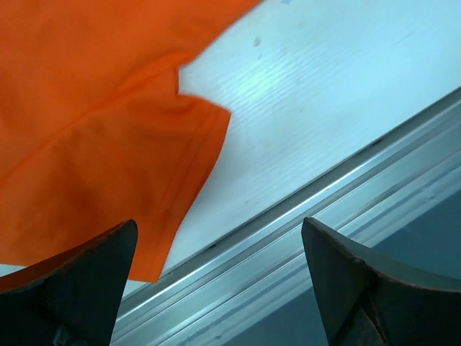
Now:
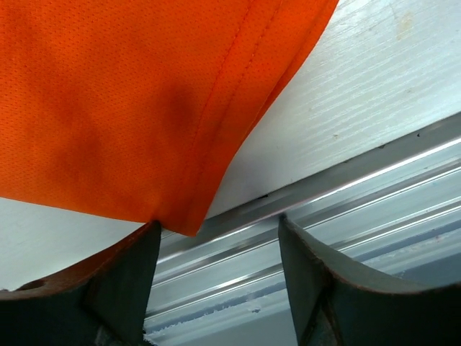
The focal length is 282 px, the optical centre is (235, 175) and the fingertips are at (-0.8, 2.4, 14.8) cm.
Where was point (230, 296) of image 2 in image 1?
[196, 328]
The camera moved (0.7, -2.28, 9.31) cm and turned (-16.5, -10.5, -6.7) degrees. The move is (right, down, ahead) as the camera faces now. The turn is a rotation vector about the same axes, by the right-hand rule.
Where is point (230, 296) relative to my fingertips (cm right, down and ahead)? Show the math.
Match in image 1: (196, 328)
Lens distortion: small
Without the rotation = (196, 328) rotated by (16.5, 10.5, 6.7) degrees = (238, 232)
Shift in y = 232 − 296 = -64 px
Pixels from centre = 232 − 175 = 57 px
Depth = (focal length × move down − pixels from centre × move ahead) / shift = (282 × (-2.28) − 57 × 9.31) / (-64) = (-642.96 − 530.67) / (-64) = -1173.63 / (-64) = 18.3 cm
Right of the camera = (x − centre x) × depth / focal length = (230 − 235) × 18.3 / 282 = -0.3 cm
Down from the camera = (y − centre y) × depth / focal length = (296 − 175) × 18.3 / 282 = 7.9 cm
Offset = (right, down, depth) − fingertips = (-0.3, 7.9, 18.3) − (-0.8, 2.4, 14.8) = (0.5, 5.5, 3.5) cm
If I closed now, would that point be between the fingertips? no
